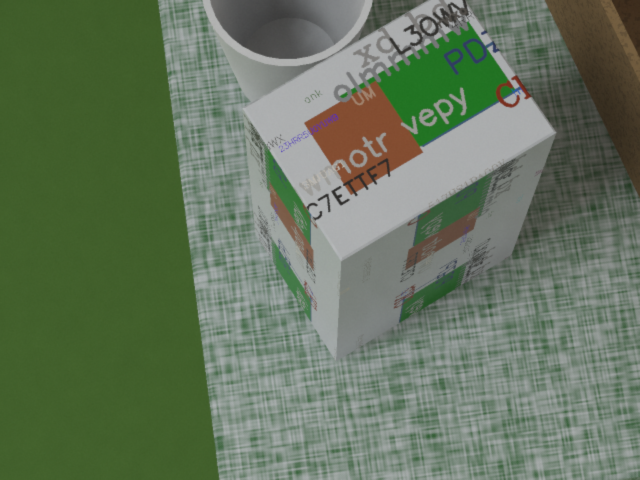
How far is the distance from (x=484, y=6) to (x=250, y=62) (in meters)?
0.145

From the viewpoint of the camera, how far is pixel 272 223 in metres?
0.778

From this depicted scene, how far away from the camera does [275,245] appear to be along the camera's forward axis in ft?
2.644

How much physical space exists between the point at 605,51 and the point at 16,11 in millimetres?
1145

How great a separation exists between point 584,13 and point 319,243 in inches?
7.80

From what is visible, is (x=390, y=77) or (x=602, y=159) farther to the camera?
(x=602, y=159)

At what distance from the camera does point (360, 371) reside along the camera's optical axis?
2.724 ft

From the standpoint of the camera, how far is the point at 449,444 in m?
0.822

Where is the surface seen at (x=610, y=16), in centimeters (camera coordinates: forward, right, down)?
(79.5, 12.0, -9.2)

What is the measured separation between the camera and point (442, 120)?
2.254 feet

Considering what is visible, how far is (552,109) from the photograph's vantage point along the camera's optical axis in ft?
2.833

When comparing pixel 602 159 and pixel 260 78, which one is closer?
pixel 260 78

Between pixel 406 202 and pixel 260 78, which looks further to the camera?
pixel 260 78

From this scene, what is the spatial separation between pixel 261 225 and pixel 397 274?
0.088m

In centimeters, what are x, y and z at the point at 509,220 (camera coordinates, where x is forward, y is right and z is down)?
(77.6, 7.6, -0.8)

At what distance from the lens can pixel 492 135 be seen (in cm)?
68.5

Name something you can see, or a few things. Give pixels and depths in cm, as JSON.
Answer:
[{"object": "cup", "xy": [282, 36], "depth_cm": 86.8}]

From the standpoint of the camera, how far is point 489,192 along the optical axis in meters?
0.710
